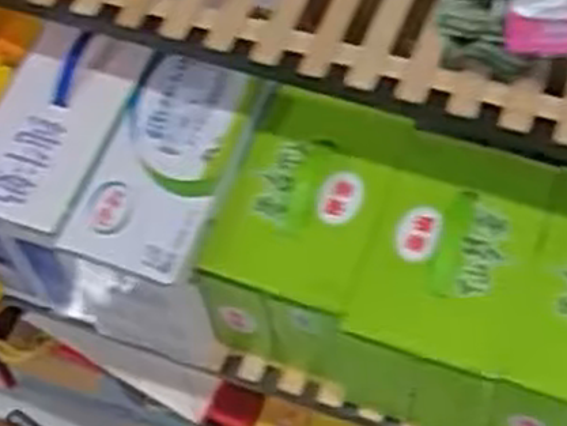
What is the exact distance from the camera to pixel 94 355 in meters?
1.27

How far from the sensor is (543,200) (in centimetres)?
95.2

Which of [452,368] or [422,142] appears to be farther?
[422,142]

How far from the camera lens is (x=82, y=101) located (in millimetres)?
976

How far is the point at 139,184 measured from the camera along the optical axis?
3.079ft

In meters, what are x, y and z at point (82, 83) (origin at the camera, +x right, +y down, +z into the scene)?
(-0.188, -0.120, 0.983)

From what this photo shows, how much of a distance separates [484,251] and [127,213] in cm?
31.1

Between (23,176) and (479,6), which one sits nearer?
(479,6)

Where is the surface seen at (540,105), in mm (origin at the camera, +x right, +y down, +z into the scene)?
(198, -83, 814)

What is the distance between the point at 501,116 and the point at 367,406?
34.7cm

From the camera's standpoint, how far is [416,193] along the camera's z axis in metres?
0.95

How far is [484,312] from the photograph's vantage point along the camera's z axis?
890 mm

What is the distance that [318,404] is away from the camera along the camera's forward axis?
3.444 ft

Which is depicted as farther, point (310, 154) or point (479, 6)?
point (310, 154)

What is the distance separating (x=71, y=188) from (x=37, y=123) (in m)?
0.08

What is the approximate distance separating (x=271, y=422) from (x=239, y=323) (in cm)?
26.6

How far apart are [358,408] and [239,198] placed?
0.24 m

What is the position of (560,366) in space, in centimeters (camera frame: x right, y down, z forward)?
(22.3, 12.3, 86.1)

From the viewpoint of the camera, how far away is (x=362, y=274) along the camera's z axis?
0.92 meters

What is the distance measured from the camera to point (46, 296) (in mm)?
1060

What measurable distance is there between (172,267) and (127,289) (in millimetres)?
79
